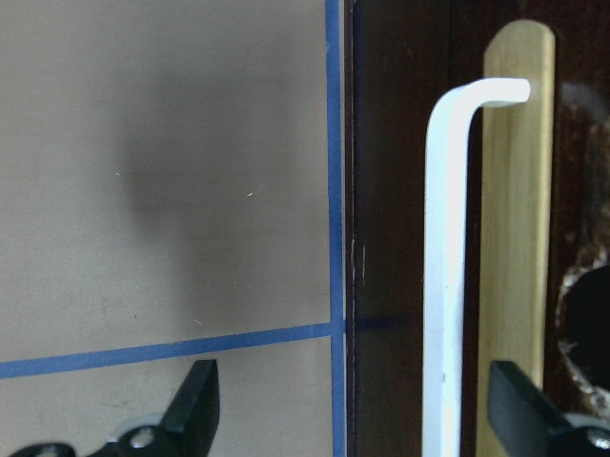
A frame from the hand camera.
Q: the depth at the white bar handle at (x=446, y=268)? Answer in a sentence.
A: The depth of the white bar handle at (x=446, y=268) is 14.8 cm.
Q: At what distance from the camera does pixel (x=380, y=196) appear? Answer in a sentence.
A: Seen from the camera, pixel (x=380, y=196) lies at a depth of 26.9 cm.
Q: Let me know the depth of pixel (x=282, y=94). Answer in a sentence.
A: From the lens, pixel (x=282, y=94) is about 29.3 cm away.
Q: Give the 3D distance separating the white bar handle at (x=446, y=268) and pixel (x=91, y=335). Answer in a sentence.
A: The straight-line distance between the white bar handle at (x=446, y=268) and pixel (x=91, y=335) is 22.9 cm.
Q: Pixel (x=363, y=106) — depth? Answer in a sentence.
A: Pixel (x=363, y=106) sits 28.2 cm from the camera.
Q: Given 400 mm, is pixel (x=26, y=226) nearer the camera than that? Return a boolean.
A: true
